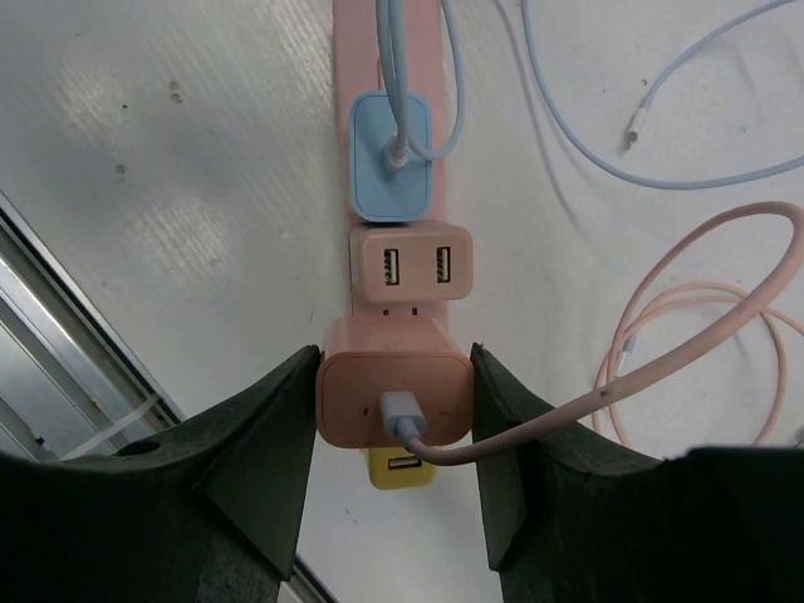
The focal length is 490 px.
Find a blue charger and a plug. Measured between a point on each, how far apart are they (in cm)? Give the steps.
Blue charger: pixel (386, 197), depth ≈ 16.5 cm
Plug: pixel (420, 260), depth ≈ 16.8 cm
Offset in the image plane ≈ 2.4 cm
Depth offset = 16.8 - 16.5 = 0.3 cm
Distance = √(offset in the image plane² + depth offset²) = √(2.4² + 0.3²) = 2.4 cm
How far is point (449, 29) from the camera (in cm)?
22.5
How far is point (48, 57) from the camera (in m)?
0.201
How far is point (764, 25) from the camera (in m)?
0.254
